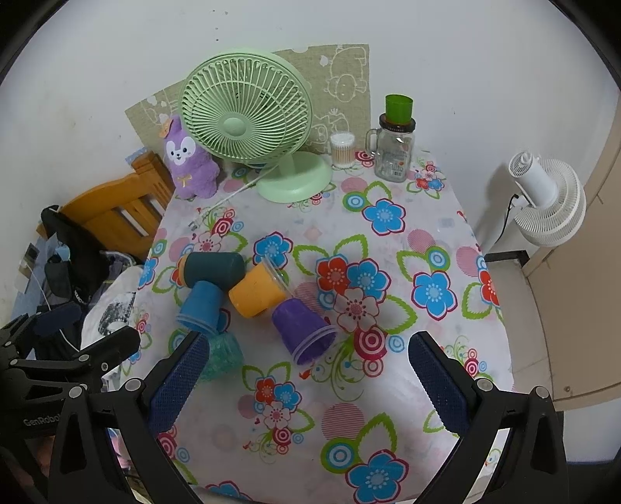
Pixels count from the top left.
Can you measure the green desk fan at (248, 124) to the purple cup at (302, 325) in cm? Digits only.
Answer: 28.7
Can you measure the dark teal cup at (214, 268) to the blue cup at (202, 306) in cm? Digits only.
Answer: 6.7
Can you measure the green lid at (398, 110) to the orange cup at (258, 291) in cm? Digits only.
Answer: 39.4
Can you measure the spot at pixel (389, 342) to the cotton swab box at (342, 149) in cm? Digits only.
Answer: 40.2
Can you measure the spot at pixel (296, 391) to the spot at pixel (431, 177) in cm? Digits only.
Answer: 51.9
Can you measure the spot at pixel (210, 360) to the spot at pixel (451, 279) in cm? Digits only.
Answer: 39.5
